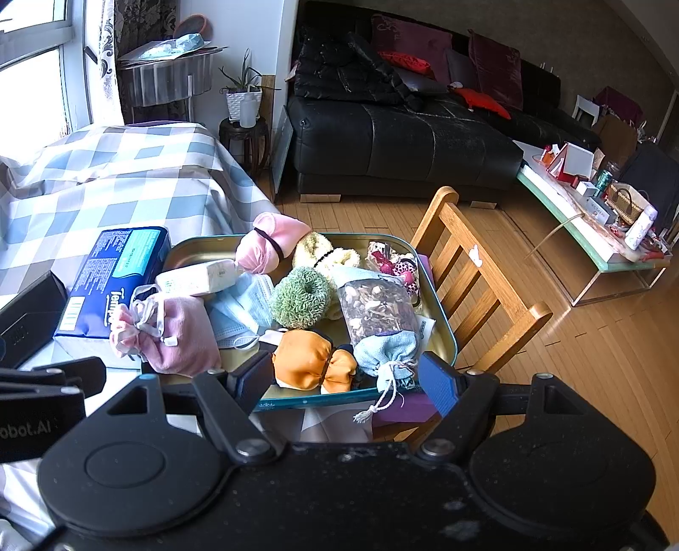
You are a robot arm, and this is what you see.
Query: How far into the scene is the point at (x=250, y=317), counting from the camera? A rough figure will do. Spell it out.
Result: Twenty-eight centimetres
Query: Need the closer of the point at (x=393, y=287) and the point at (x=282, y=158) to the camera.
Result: The point at (x=393, y=287)
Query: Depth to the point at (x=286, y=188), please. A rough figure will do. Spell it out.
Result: One hundred eleven centimetres
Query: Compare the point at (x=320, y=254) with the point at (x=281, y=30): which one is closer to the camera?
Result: The point at (x=320, y=254)
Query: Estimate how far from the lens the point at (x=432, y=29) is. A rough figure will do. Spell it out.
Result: One hundred sixty-nine centimetres
